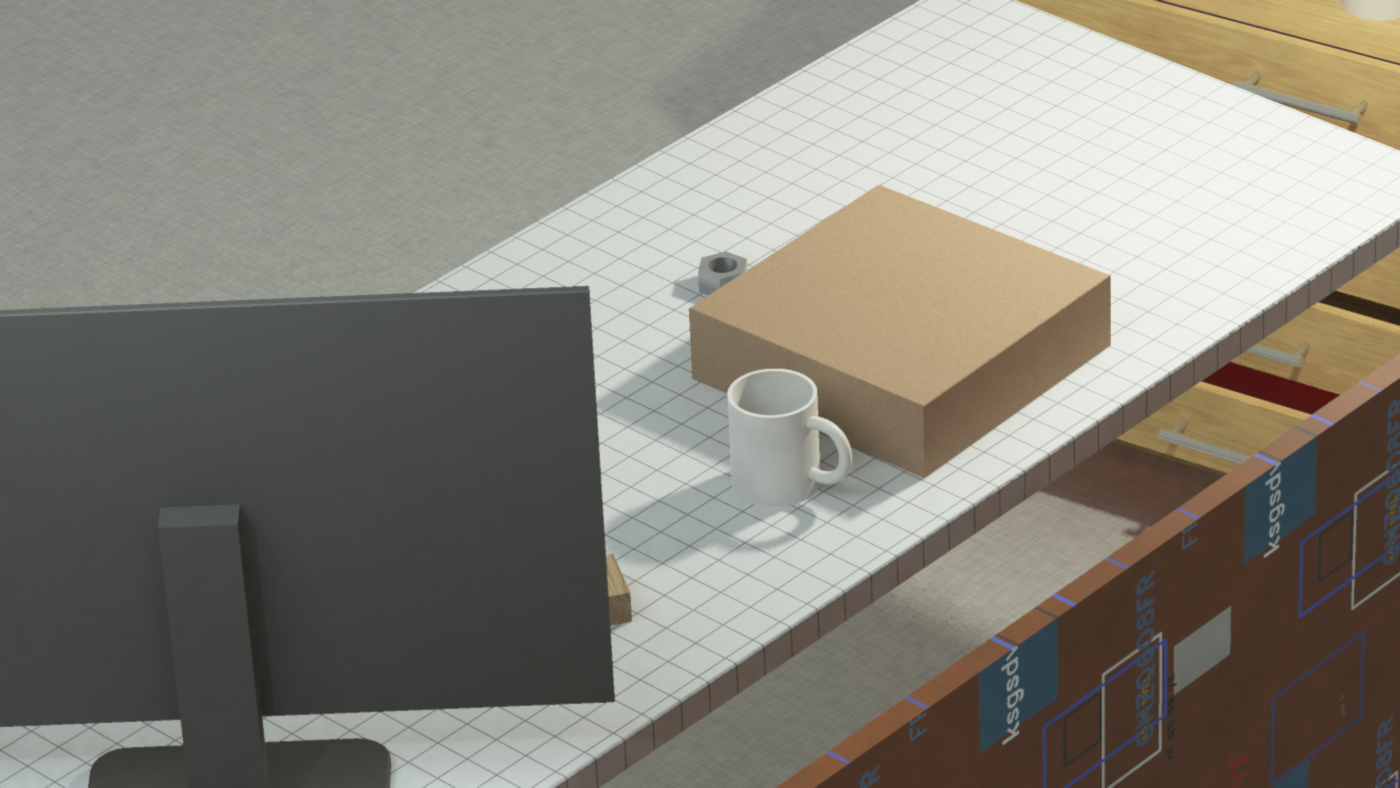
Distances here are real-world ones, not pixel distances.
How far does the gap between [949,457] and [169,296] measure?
1.887m

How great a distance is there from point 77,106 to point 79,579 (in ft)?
8.565

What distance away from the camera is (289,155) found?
6.178 m

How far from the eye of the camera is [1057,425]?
4258 mm

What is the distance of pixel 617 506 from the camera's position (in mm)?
4187

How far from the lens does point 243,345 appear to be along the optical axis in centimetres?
364.0

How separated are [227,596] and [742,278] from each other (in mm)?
750

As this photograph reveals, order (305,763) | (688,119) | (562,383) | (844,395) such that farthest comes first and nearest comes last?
(688,119), (844,395), (305,763), (562,383)

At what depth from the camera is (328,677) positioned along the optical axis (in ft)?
12.440

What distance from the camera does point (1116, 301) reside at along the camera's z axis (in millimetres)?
4410

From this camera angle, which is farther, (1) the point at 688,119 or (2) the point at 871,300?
(1) the point at 688,119

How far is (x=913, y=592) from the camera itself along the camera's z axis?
5.392 meters

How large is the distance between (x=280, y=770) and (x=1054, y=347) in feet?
2.527

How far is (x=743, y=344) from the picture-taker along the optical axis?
14.025 feet

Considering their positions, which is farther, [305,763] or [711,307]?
[711,307]

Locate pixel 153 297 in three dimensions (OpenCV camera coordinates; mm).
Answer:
(-605, -107, 5928)

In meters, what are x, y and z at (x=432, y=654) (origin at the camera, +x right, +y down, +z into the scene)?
(-0.189, 0.184, 3.782)

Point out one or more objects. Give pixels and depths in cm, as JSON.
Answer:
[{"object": "mug", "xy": [779, 439], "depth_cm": 414.3}, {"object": "box", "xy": [907, 325], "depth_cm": 426.4}]
